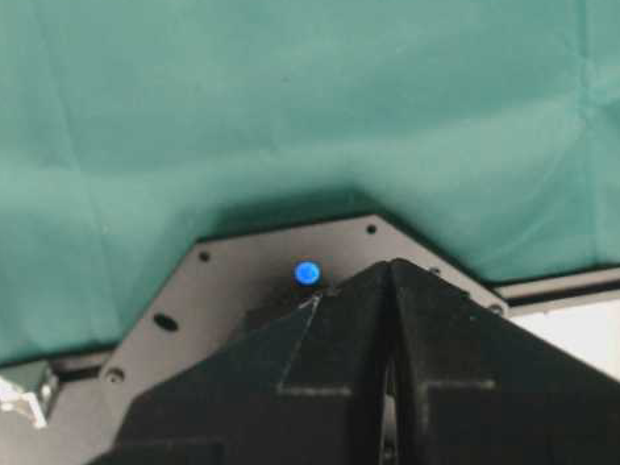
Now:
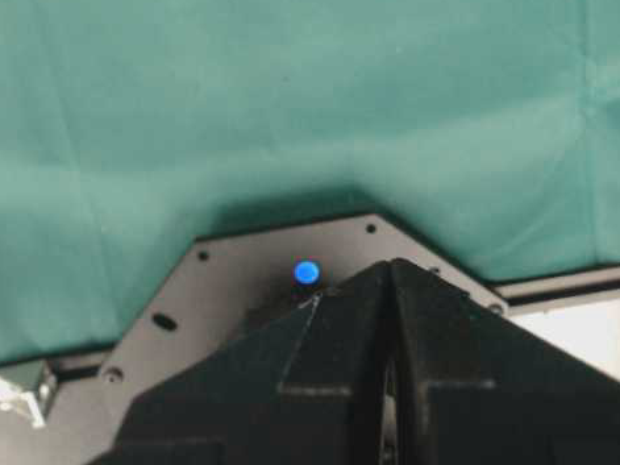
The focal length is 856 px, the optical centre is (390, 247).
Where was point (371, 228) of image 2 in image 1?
[372, 229]
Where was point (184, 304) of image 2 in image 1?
[186, 305]
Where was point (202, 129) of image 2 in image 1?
[202, 130]
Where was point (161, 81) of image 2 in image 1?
[161, 82]
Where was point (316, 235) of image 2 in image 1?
[316, 235]
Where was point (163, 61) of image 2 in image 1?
[164, 62]
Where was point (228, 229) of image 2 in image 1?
[228, 230]
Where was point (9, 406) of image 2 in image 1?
[11, 406]
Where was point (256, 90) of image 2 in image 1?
[256, 91]
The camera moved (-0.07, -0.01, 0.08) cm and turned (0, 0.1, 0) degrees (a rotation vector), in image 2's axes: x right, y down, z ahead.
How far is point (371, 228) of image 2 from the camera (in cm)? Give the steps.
In image 1: (372, 229)
Lens distortion: small
Corrected for the turn = (372, 229) rotated by (0, -0.1, 0) degrees = (371, 229)
Parallax in y = 229 - 228 = 1 px, too small to triangulate
Depth by eye ≈ 37.8 cm
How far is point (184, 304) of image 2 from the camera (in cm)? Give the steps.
In image 1: (186, 305)
Lens distortion: small
Corrected for the turn = (186, 305) rotated by (0, -0.1, 0) degrees = (184, 305)
Parallax in y = 305 - 304 = 1 px, too small to triangulate
Depth by eye ≈ 37.9 cm
